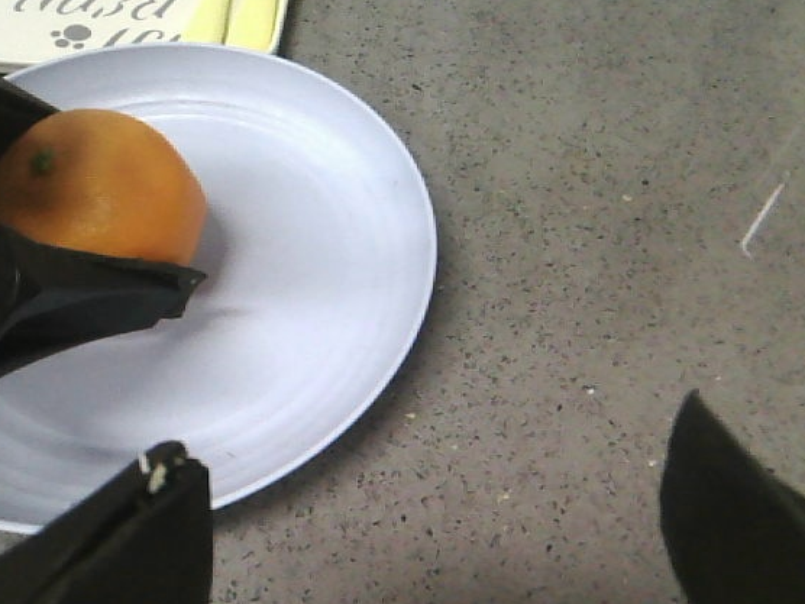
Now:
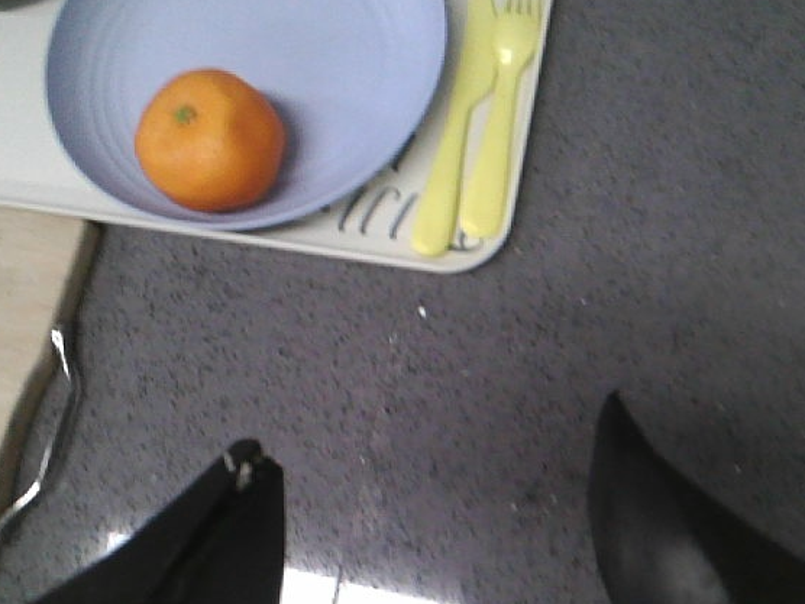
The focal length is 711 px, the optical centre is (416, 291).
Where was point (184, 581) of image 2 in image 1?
on the gripper
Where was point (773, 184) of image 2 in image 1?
[528, 29]
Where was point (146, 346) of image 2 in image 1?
out of view
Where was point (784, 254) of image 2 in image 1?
[544, 75]
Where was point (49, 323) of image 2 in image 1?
out of view
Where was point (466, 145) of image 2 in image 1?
out of view
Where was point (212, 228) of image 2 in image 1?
out of view
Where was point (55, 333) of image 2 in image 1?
out of view
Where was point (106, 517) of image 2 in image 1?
out of view
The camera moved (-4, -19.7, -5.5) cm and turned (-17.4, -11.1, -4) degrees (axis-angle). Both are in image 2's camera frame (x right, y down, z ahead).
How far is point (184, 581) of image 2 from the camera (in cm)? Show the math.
In image 1: it moves with the camera, so can't triangulate
Depth by eye ≈ 7.6 cm
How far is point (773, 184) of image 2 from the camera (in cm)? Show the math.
In image 1: (528, 29)
Lens distortion: small
Corrected for the turn = (528, 29) rotated by (17.4, 11.1, 4) degrees = (745, -268)
Parallax in y = -268 − 184 = -452 px
Pixels from centre = -268 − 291 = -559 px
Depth = (focal length × move down − pixels from centre × move ahead) ÷ parallax = (711 × (-19.7) − (-559) × (-5.5)) ÷ (-452) = (-14006.7 − 3074.5) ÷ (-452) = -17081.2 ÷ (-452) = 37.8 cm
